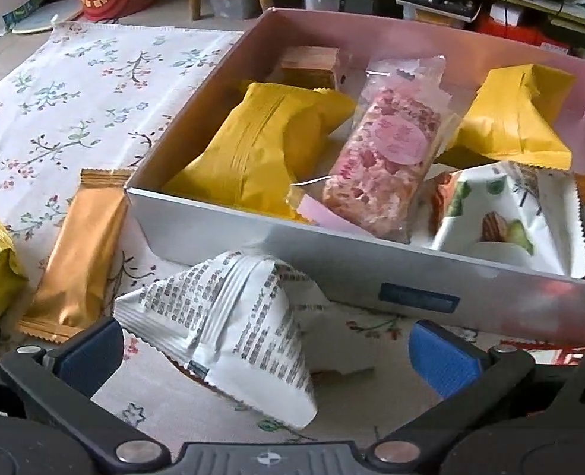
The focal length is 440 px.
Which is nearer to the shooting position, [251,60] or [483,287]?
[483,287]

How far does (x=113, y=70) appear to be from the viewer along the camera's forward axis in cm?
32.2

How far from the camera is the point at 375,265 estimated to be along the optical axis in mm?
159

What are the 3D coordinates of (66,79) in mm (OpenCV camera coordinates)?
(-190, -133, 321)

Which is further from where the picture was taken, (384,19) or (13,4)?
(13,4)

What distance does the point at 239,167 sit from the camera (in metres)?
0.186

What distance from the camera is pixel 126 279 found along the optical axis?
20.1 centimetres

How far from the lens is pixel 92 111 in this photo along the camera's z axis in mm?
289

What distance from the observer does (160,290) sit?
13.2cm

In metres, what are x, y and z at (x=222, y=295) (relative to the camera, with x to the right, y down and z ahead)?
(-0.020, 0.017, 0.124)

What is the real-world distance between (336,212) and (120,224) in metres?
0.111

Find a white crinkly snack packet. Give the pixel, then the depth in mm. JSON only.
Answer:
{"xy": [237, 332], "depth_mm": 117}

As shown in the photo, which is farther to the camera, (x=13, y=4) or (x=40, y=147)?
(x=13, y=4)

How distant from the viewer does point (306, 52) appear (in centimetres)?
28.3

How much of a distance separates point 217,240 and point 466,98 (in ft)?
0.676

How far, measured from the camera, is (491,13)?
2.685 ft

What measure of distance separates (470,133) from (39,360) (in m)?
0.207

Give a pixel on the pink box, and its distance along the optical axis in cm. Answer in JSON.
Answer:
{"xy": [424, 267], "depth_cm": 15.1}

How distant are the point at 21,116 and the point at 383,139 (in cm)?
28.4

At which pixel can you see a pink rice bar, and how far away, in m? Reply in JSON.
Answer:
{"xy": [386, 165], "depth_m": 0.177}
